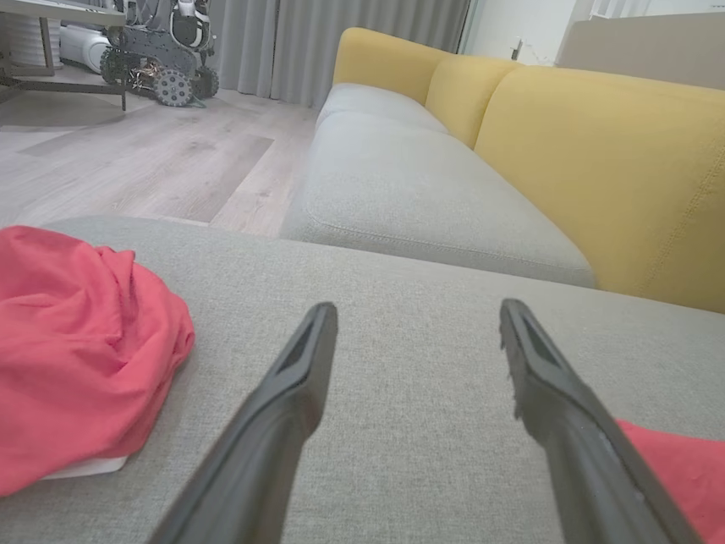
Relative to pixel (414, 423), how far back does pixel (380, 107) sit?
5.3 feet.

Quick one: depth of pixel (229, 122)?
8.2 feet.

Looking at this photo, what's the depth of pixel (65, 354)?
0.7 feet.

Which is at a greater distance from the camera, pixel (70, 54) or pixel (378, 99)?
Pixel (70, 54).

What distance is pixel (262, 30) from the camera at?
10.7 feet.

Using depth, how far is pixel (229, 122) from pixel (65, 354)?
8.3 feet.

